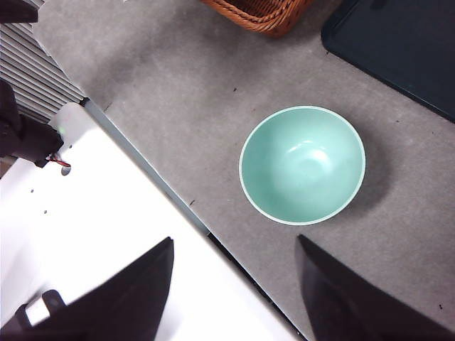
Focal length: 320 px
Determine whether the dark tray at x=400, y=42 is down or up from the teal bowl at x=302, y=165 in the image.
Up.
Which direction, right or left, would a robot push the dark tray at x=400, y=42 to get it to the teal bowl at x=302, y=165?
Left.
